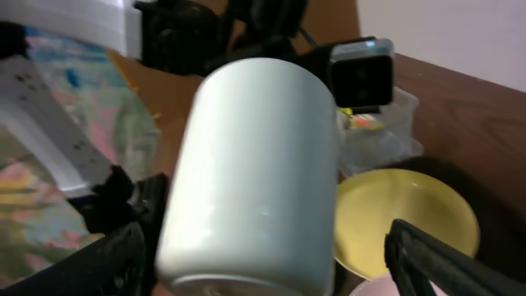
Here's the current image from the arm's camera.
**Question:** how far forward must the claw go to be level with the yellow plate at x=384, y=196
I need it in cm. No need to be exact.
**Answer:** About 27 cm along the axis.

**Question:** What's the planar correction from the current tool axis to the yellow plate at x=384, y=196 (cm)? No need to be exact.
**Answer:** You'd move 19 cm right and 16 cm down.

